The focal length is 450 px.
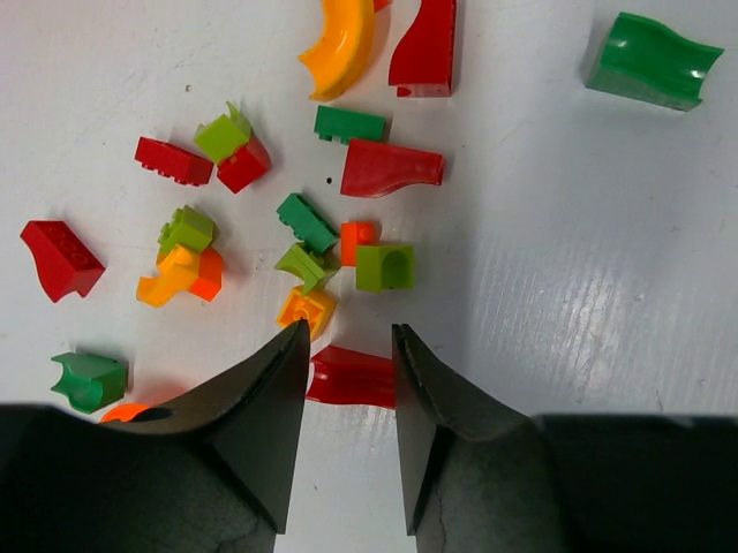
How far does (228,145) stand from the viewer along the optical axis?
0.17 meters

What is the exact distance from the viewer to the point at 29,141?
0.670ft

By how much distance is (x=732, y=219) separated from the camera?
0.14 m

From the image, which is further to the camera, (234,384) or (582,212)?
(582,212)

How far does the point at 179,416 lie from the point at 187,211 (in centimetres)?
12.0

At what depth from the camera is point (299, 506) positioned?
7.50 inches

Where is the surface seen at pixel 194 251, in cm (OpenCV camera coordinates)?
(-6.7, -1.1, 17.3)

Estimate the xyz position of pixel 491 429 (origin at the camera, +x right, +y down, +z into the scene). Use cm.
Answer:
(1.9, 2.3, 6.8)

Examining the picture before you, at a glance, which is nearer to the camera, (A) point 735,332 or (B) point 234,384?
(B) point 234,384

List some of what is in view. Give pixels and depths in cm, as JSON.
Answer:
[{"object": "curved yellow-orange arch", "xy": [340, 47], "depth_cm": 15.1}, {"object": "tiny orange cube", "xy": [359, 239], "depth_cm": 16.0}, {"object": "small red plastic brick", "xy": [348, 378], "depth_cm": 16.4}, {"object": "white worktop", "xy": [554, 289], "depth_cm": 15.5}, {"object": "yellow plastic brick", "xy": [306, 309], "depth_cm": 16.7}, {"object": "lime-green hollow block", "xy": [383, 269], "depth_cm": 15.5}]

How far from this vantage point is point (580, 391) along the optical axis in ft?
0.51

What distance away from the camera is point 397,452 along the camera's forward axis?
0.18m

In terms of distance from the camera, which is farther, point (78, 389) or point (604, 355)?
point (78, 389)

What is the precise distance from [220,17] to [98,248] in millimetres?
112

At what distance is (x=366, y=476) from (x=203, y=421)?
0.418ft

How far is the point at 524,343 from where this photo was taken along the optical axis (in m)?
0.16

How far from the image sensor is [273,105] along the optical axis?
173 mm

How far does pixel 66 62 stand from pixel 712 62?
0.24 m
